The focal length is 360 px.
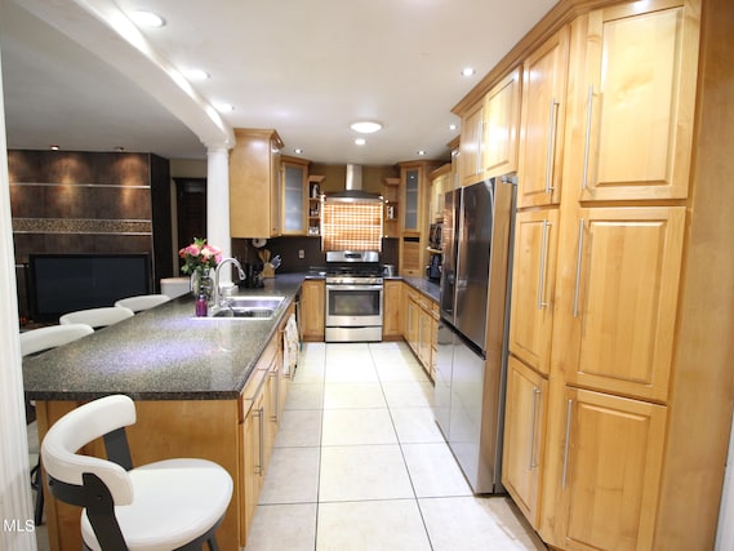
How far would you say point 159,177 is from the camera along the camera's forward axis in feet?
15.9

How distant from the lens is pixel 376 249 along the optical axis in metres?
5.17

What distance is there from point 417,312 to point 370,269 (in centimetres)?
142

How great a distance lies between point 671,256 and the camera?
1.35 metres

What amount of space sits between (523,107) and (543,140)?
11.8 inches

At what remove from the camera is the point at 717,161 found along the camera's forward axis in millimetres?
1315

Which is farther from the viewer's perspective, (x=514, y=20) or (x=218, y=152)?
(x=218, y=152)

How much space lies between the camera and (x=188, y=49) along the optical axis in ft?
6.38

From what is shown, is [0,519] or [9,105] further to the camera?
[9,105]

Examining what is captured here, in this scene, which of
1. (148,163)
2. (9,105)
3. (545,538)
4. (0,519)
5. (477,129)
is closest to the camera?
(0,519)

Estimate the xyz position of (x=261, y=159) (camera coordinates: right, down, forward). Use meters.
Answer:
(-1.06, -1.16, 3.61)

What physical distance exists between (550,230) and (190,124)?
8.98ft

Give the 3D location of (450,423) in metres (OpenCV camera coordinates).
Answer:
(0.57, 1.01, 2.50)

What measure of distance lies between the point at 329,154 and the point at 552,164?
11.0ft

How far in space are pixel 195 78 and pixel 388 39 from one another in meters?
1.30

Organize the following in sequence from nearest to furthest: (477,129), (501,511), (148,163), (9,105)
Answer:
(501,511), (477,129), (9,105), (148,163)

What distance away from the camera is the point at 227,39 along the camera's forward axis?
1845mm

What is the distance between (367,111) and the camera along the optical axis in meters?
2.91

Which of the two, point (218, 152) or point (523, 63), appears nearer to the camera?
point (523, 63)

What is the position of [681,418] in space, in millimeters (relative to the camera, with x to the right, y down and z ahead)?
(1173, 535, 1395)

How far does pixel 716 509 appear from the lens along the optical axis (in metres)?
1.46

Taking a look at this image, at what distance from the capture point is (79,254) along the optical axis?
4.70 meters

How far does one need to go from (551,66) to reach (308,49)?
1.20 metres
